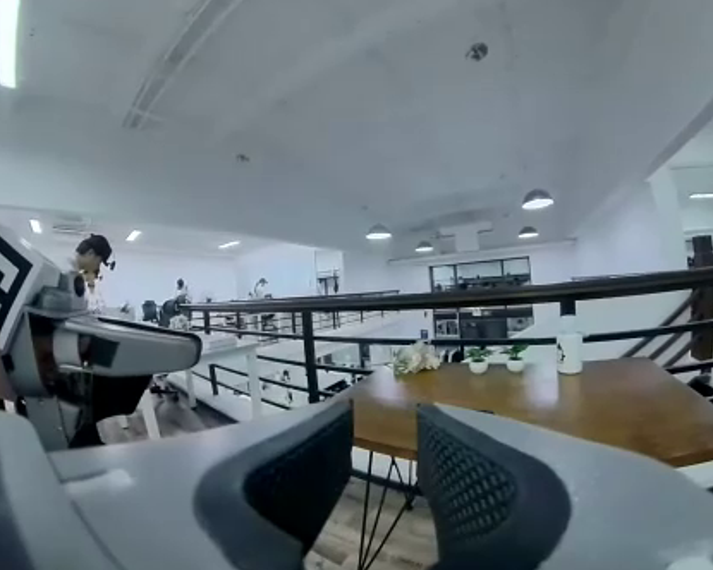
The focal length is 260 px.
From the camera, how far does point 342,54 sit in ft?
7.077

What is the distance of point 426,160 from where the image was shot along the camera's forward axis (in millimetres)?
3836

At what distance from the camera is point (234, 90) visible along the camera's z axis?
2.400 m

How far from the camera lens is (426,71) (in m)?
2.312

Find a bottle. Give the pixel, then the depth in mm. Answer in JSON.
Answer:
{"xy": [569, 344], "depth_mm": 639}

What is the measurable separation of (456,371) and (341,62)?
3071 millimetres

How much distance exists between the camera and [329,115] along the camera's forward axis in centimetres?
296.0

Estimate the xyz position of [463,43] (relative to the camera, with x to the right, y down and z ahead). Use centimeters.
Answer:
(102.5, -247.8, 191.8)

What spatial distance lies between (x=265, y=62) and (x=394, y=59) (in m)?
1.357

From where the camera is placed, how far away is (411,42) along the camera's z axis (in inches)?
78.37

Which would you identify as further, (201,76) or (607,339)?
(201,76)

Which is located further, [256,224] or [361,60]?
[256,224]

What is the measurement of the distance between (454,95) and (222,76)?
8.749 ft

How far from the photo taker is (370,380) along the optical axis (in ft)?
2.964

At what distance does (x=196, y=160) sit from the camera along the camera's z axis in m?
3.219

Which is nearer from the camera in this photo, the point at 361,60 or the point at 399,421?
the point at 399,421

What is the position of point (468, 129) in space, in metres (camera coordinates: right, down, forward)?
(1.530, -2.196, 3.100)

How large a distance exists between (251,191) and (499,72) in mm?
3921
